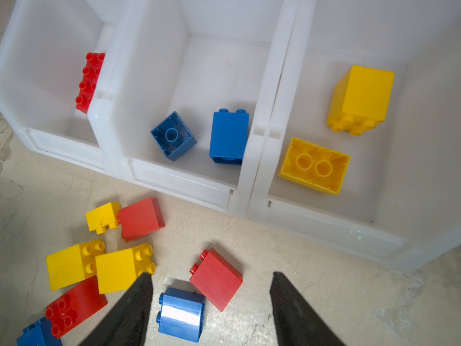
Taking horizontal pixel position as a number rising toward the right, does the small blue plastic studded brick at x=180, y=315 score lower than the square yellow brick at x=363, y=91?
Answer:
yes
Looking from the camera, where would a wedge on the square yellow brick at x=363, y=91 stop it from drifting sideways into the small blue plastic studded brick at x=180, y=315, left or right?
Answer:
left
